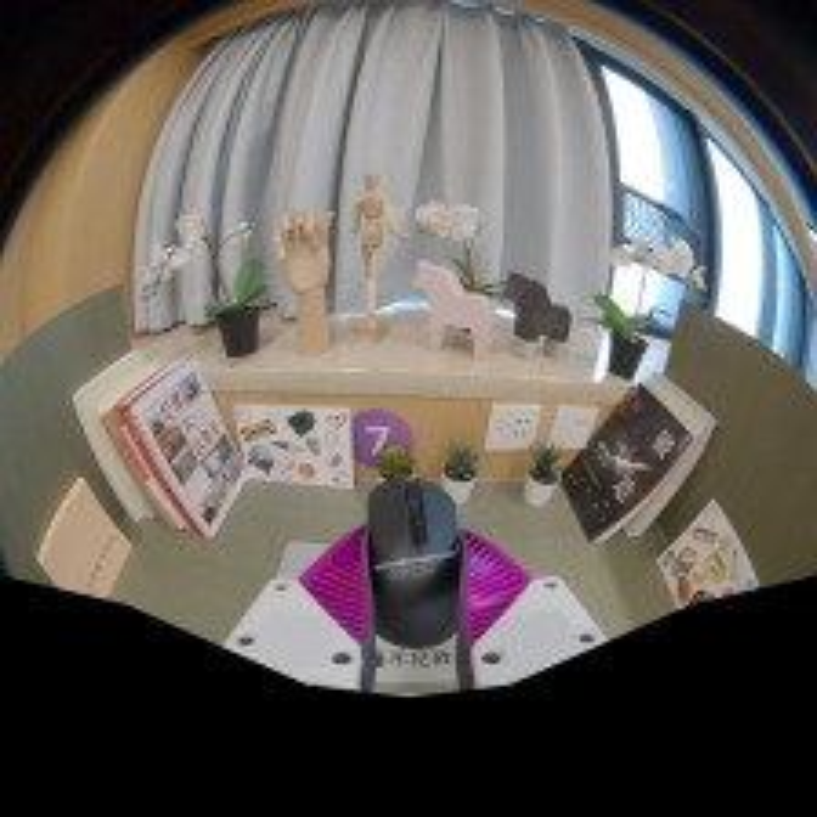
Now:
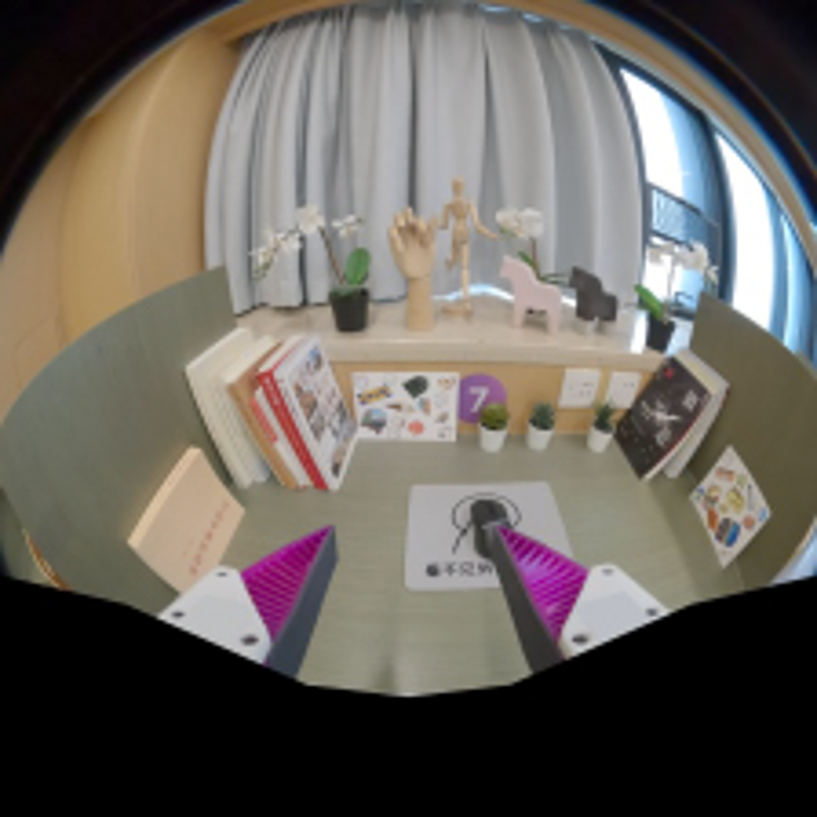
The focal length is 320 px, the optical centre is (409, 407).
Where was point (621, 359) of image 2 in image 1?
[571, 389]
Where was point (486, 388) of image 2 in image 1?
[387, 427]
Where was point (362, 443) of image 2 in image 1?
[251, 484]
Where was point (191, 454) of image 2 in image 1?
[78, 485]
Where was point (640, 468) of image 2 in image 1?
[591, 528]
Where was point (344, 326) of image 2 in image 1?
[232, 349]
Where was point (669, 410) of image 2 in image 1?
[633, 455]
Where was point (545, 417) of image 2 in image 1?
[462, 464]
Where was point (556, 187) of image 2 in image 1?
[506, 185]
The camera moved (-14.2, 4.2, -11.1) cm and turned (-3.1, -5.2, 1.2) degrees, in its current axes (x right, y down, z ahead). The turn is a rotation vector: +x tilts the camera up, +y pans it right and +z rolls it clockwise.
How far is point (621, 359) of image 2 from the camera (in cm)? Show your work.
In image 1: (571, 389)
Lens distortion: too large to triangulate
Estimated depth ≈ 56.6 cm
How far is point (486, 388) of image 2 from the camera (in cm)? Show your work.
In image 1: (387, 427)
Lens distortion: small
With the camera's turn undone = (387, 427) rotated by (3.1, 5.2, -1.2) degrees = (416, 410)
Disparity in x = 416 - 486 = -70 px
Pixels from centre = 416 - 409 = 7 px
Depth = (focal length · move right - pixels from centre · move ahead) / disparity = (320 · (-14.2) - 7 · (-11.1)) / (-70) = (-4544 - (-77.7)) / (-70) = -4466.3 / (-70) = 63.8 cm
